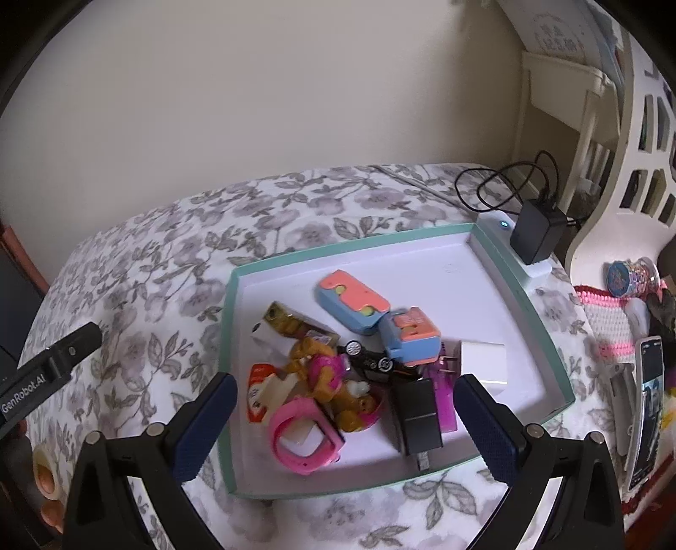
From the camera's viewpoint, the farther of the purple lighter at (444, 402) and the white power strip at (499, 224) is the white power strip.
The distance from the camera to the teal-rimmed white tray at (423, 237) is 0.281 m.
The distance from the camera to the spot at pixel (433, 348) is 0.166 m.
